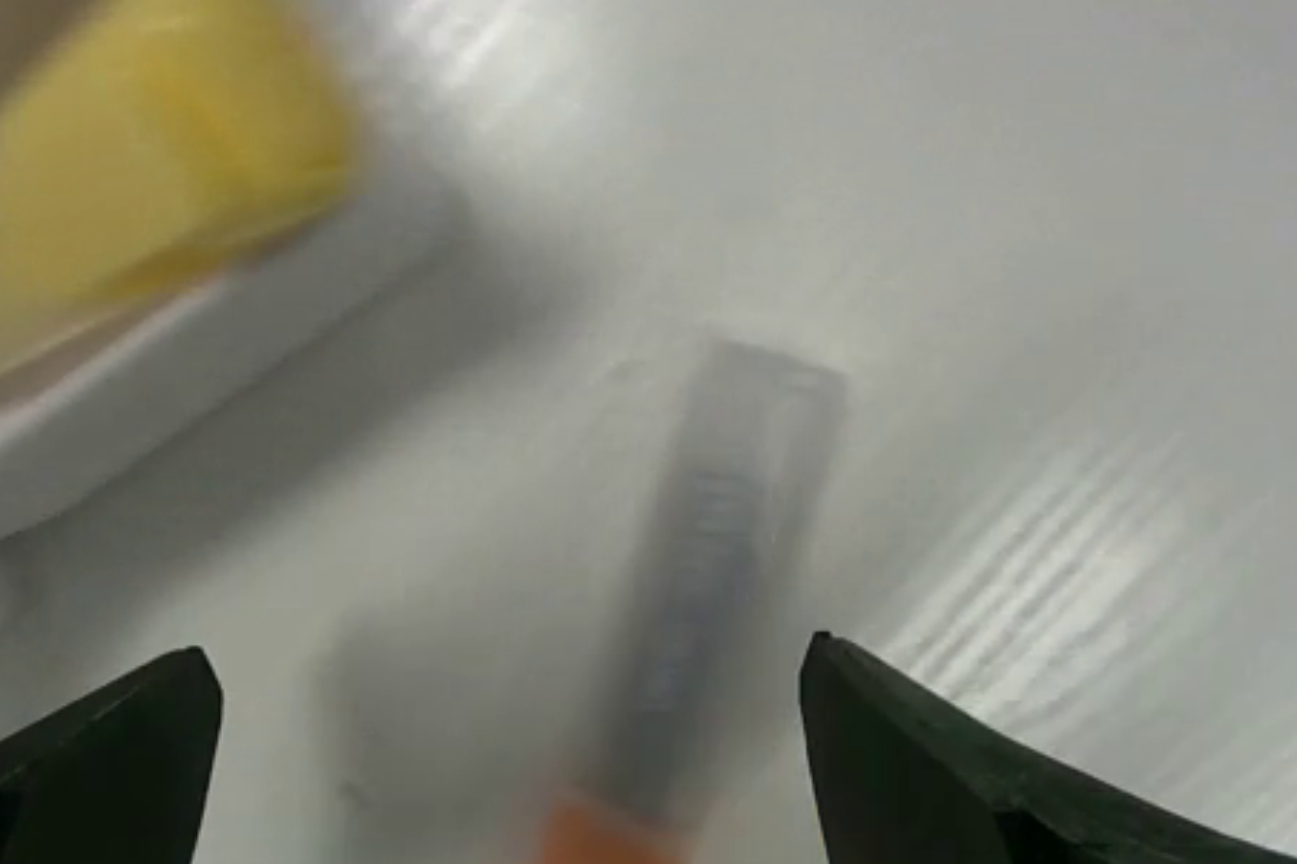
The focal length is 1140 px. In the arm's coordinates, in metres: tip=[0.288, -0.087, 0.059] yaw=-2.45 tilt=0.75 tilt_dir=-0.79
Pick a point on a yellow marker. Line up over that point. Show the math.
Yellow marker: at (182, 130)
Going straight down, the gripper lands at: (536, 614)
Offset right in the image ≈ -0.021 m
Offset up in the image ≈ 0.059 m
Image right, in the arm's axes = (cos(yaw), sin(yaw)) = (cos(-2.45), sin(-2.45)) = (-0.770, -0.638)
Image up, in the arm's axes = (-sin(yaw), cos(yaw)) = (0.638, -0.770)
Move = offset right × image right + offset up × image up = -0.021 × (-0.770, -0.638) + 0.059 × (0.638, -0.770) = (0.054, -0.032) m
New position = tip + move = (0.288, -0.087) + (0.054, -0.032) = (0.342, -0.119) m
Distance to move = √(0.054² + (-0.032)²) = 0.063 m
Lined up before moving (within 0.02 m)? 0.063 ≥ 0.02, so no
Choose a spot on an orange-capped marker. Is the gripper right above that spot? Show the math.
Orange-capped marker: at (761, 417)
Going straight down, the gripper lands at: (536, 614)
Offset right in the image ≈ 0.035 m
Offset up in the image ≈ 0.032 m
Image right, in the arm's axes = (cos(yaw), sin(yaw)) = (cos(-2.45), sin(-2.45)) = (-0.770, -0.638)
Image up, in the arm's axes = (-sin(yaw), cos(yaw)) = (0.638, -0.770)
Move = offset right × image right + offset up × image up = 0.035 × (-0.770, -0.638) + 0.032 × (0.638, -0.770) = (-0.007, -0.047) m
New position = tip + move = (0.288, -0.087) + (-0.007, -0.047) = (0.281, -0.134) m
Distance to move = √((-0.007)² + (-0.047)²) = 0.048 m
Lined up (within 0.02 m)? 0.048 ≥ 0.02, so no
